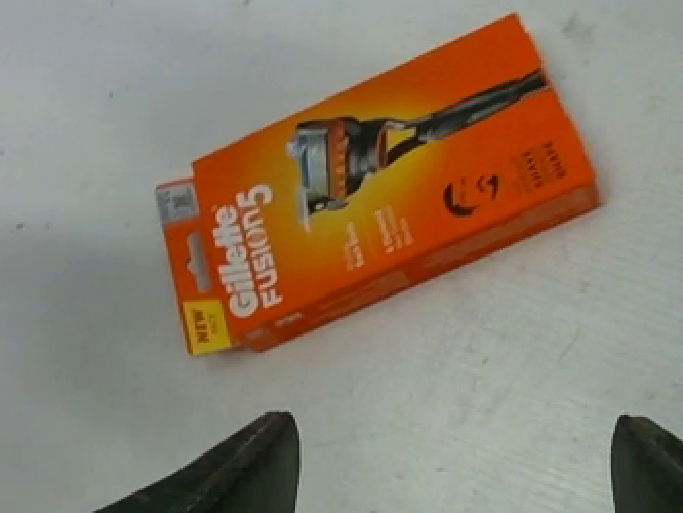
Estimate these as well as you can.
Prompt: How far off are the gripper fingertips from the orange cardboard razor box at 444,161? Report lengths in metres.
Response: 0.226

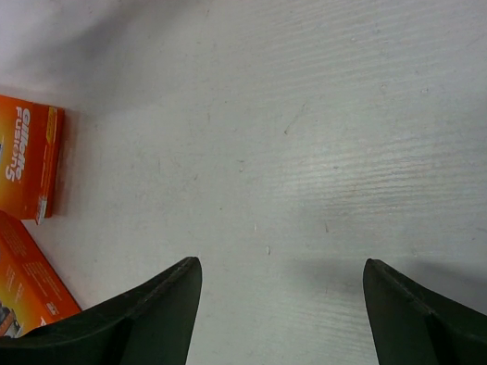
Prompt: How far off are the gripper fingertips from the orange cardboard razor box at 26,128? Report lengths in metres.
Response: 0.270

